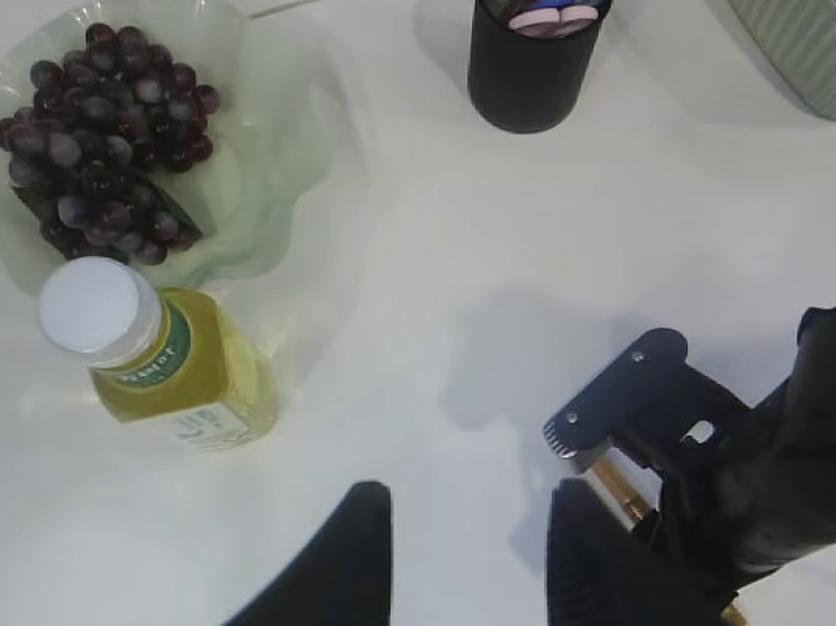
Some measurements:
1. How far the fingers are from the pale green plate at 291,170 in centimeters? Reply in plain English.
Measured at the fingertips, my distance to the pale green plate at 291,170 is 41.9 centimetres.
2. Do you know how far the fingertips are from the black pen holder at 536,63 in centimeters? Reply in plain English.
The straight-line distance between the gripper tips and the black pen holder at 536,63 is 38.8 centimetres.
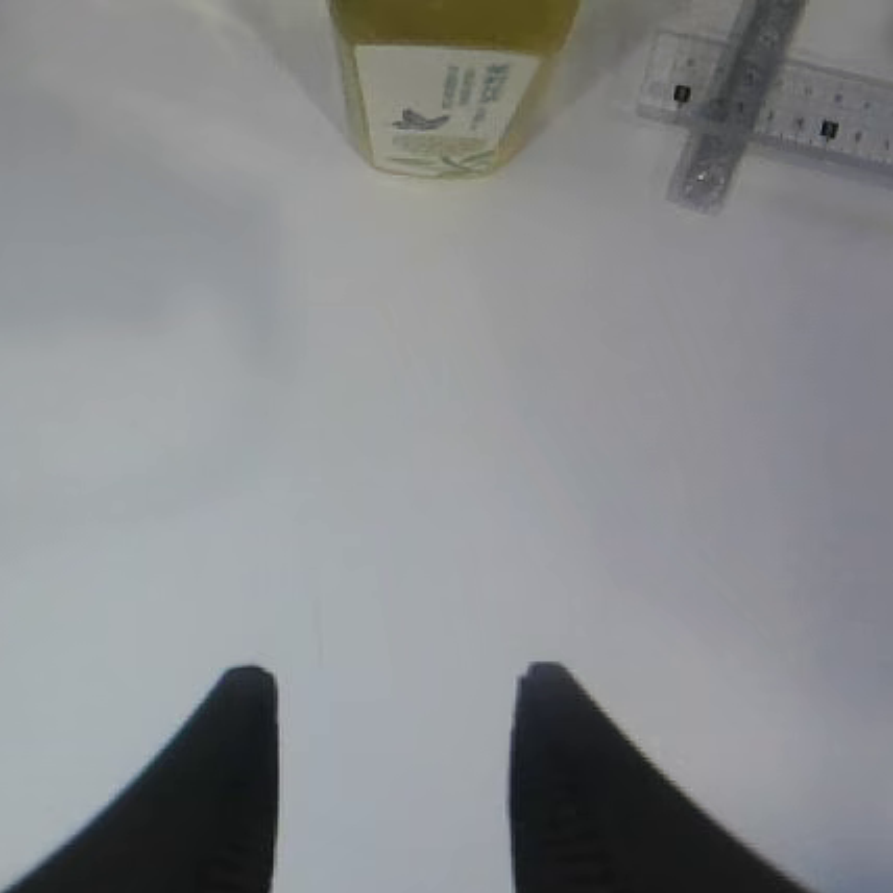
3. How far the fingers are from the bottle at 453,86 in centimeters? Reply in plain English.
Measured at the fingertips, my distance to the bottle at 453,86 is 19.1 centimetres.
